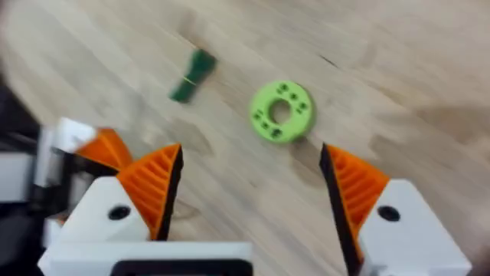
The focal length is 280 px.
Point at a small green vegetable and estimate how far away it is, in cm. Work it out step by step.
Position in the image: (192, 74)
Opposite edges: (181, 102), (208, 53)
Apparent size = √((208 - 181)² + (102 - 53)²) = 56 px
Actual size ≈ 9.1 cm
Distance from the camera = focal length · actual size / apparent size = 280 · 9.1 / 56 = 45.5 cm
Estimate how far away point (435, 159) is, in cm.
33.7
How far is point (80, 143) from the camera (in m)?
0.323
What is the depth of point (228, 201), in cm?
45.5
